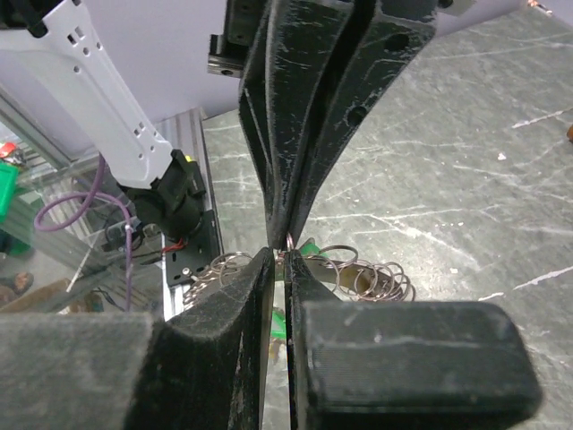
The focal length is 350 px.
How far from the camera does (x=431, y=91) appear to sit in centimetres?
62.2

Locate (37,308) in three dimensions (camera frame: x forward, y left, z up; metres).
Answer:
(0.556, 0.409, -0.153)

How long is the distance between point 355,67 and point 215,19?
59.8cm

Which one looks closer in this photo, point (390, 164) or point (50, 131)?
point (390, 164)

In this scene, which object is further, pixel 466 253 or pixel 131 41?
pixel 131 41

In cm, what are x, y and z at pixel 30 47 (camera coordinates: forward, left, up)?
(26.8, 20.2, 12.7)

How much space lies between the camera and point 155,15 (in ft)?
1.919

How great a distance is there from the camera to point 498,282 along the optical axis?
41.6 centimetres

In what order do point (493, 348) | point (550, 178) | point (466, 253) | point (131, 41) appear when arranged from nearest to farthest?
1. point (493, 348)
2. point (466, 253)
3. point (550, 178)
4. point (131, 41)

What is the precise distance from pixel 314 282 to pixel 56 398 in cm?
8.0

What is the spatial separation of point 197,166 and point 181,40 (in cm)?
23.1

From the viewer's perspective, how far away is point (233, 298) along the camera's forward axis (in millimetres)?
90

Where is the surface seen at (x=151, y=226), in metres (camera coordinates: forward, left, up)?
(0.560, 0.226, -0.022)

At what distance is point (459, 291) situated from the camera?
41.9cm

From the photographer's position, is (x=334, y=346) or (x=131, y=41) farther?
(x=131, y=41)

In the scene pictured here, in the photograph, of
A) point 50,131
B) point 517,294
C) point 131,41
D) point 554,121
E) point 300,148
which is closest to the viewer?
point 300,148

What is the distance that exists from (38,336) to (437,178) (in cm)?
54.2

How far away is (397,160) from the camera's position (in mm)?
550

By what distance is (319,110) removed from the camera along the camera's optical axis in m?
0.137

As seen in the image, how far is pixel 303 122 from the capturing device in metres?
0.135

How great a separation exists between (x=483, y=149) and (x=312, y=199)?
0.472 meters

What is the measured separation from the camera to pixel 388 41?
0.107 meters
